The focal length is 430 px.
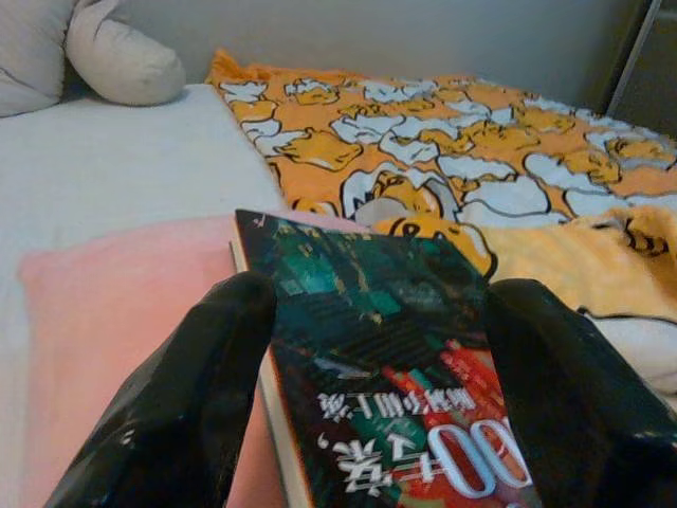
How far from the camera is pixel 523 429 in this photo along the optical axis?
0.09 m

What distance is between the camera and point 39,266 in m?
0.28

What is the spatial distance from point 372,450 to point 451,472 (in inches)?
1.04

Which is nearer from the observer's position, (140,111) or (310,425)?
(310,425)

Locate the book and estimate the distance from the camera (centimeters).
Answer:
(392, 360), 17.2 centimeters

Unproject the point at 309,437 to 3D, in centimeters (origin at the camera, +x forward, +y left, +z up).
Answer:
(13.2, 1.0, -5.7)

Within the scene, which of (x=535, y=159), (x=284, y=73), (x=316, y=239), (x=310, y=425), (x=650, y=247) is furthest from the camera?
(x=284, y=73)

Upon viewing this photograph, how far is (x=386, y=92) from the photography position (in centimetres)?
103.6

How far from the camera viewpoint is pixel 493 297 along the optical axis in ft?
0.32

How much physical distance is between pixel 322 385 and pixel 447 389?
5.2cm

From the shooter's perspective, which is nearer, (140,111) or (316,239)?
(316,239)

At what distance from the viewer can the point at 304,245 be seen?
0.22 meters

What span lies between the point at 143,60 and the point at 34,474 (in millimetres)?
857

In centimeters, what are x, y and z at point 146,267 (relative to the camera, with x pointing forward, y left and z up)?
(23.9, 10.9, -0.7)

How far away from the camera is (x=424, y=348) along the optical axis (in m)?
0.18

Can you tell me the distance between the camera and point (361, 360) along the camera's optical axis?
166 mm

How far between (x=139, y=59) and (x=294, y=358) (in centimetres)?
87.7

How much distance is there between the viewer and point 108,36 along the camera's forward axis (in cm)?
81.2
